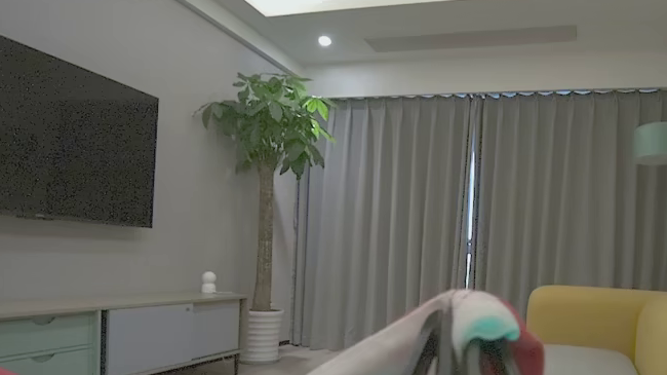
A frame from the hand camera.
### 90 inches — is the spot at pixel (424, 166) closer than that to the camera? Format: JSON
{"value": false}

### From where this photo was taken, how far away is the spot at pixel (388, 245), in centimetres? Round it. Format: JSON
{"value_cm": 397}

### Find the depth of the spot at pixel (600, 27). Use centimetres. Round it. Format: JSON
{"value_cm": 318}

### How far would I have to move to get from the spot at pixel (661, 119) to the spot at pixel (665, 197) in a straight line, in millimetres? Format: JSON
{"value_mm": 544}

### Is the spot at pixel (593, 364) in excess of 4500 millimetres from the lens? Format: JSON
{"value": false}

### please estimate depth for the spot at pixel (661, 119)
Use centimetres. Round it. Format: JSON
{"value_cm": 321}

